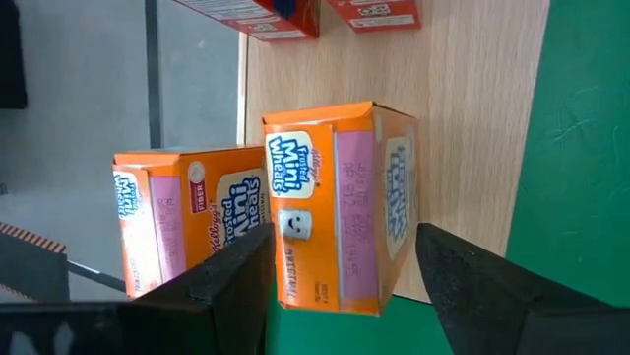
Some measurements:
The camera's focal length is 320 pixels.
Determine the lateral and vertical displacement of the end effector required to align it with the orange box at <340, 148> in the gripper's frame. Report lengths in centimetres. Answer in JSON. Use signs: + is left and up.
=> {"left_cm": 0, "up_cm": 3}
